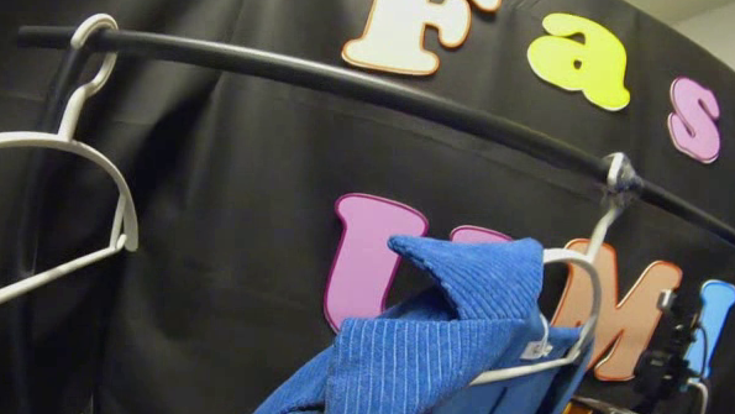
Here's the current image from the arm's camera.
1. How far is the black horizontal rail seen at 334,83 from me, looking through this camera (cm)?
The camera is 20.9 cm from the black horizontal rail seen at 334,83.
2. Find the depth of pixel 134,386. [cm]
It's about 54.4 cm away.
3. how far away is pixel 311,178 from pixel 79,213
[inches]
Just about 14.3 in.
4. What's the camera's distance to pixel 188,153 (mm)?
609 mm, roughly.
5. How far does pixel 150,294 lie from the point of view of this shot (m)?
0.573 m or so.
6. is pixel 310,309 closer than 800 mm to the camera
yes
